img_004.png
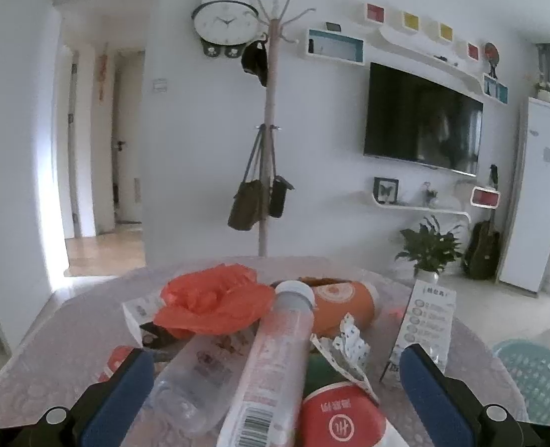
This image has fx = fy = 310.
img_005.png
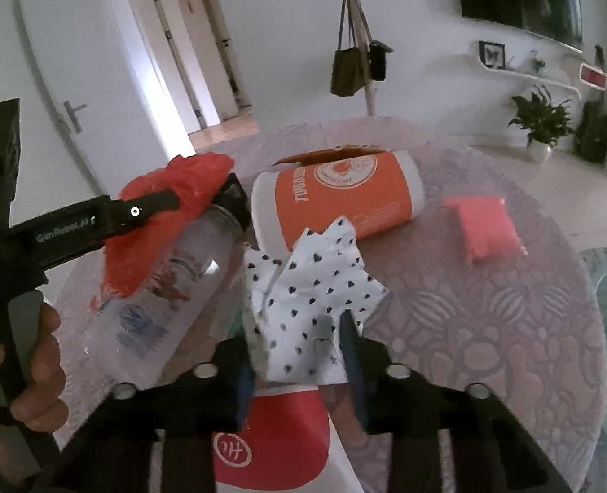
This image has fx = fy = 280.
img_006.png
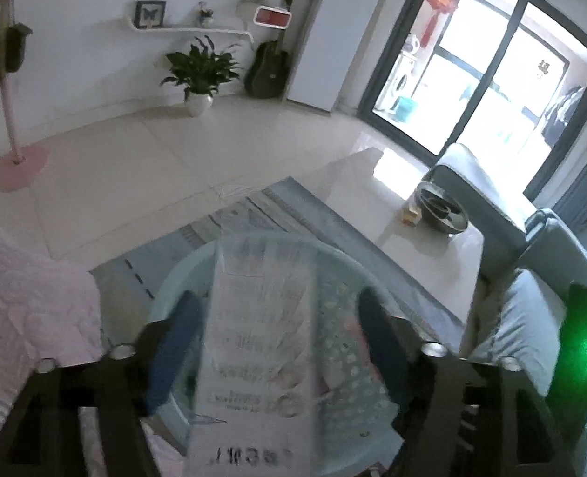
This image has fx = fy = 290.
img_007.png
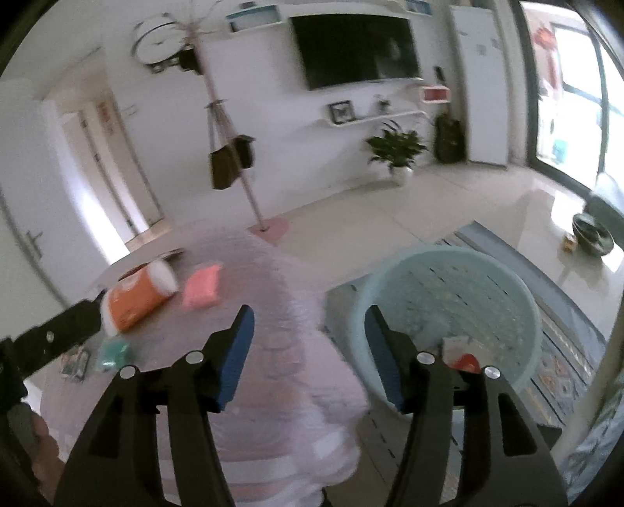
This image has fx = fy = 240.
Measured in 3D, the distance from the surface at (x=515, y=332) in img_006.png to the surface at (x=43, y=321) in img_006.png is 1318 mm.
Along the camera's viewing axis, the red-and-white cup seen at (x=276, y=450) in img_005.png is 88 mm out.
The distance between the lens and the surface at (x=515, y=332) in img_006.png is 853 mm.
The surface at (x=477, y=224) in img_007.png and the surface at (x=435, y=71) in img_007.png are 1912 mm apart.
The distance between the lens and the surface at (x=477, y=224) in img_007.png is 737 mm.
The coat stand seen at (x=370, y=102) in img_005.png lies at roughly 1313 mm from the camera.
